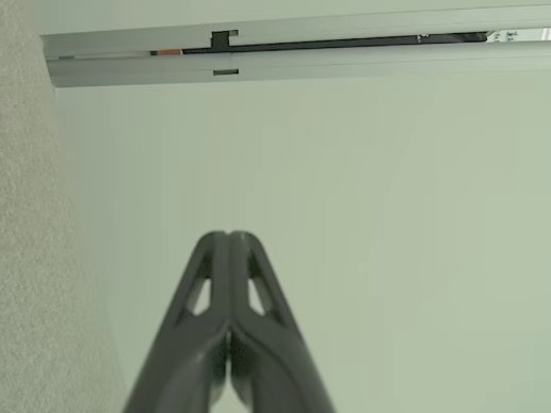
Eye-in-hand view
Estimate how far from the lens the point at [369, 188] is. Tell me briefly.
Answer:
827 millimeters from the camera.
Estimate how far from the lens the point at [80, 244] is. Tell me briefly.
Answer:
Somewhere near 408 millimeters.
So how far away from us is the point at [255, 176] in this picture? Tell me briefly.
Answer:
Roughly 805 millimeters.
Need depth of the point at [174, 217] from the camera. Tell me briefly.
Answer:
Depth: 834 millimeters.
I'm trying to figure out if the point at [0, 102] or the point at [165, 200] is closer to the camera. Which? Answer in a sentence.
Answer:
That would be the point at [0, 102].
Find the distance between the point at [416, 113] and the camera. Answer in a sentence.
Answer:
It's about 767 millimeters away.
